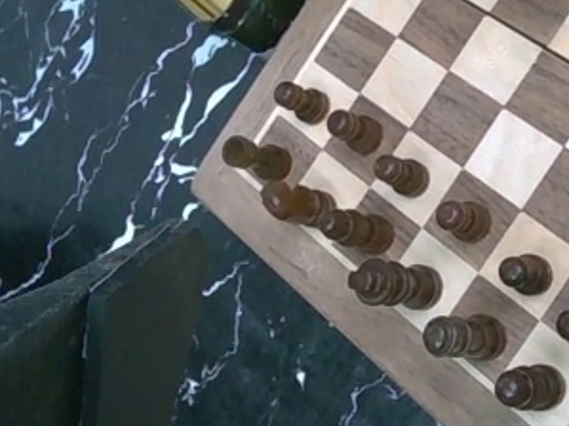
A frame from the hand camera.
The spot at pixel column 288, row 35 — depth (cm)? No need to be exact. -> 39
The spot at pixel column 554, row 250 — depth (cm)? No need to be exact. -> 30
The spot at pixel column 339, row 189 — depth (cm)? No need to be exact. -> 36
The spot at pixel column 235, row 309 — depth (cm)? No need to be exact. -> 41
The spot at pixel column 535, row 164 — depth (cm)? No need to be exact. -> 31
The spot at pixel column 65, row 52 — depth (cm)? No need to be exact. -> 51
